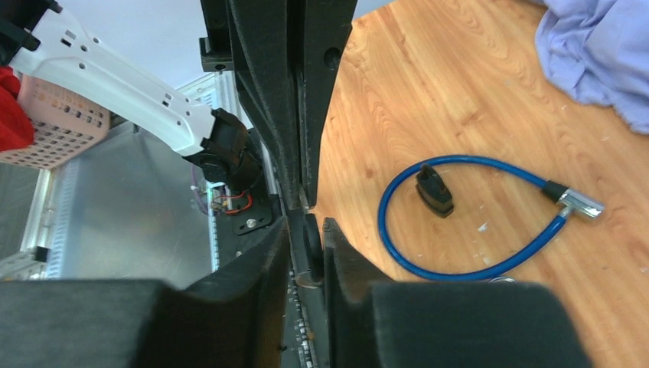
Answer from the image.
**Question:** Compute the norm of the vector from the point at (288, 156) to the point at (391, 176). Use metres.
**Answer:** 0.352 metres

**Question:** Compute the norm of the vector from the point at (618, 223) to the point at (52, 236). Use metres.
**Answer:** 0.956 metres

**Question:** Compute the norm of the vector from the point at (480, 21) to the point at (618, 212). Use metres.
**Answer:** 0.366 metres

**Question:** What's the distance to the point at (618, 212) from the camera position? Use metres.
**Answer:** 0.378 metres

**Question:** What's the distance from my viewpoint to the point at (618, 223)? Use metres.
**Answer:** 0.373 metres

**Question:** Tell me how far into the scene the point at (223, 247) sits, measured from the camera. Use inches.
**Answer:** 20.9 inches

